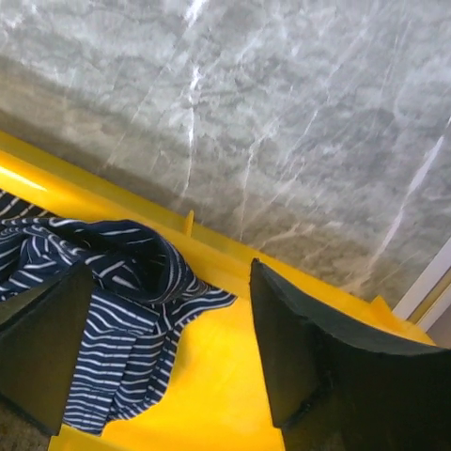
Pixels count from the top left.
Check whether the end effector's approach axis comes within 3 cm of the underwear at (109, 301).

no

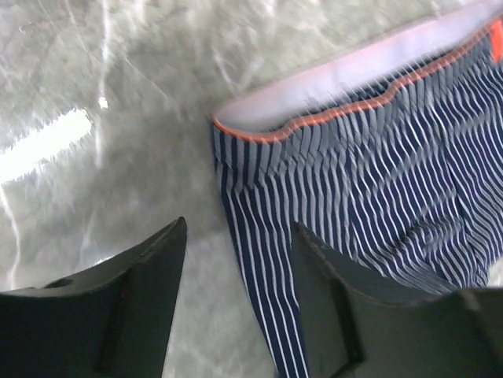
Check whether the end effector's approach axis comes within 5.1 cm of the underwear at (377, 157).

no

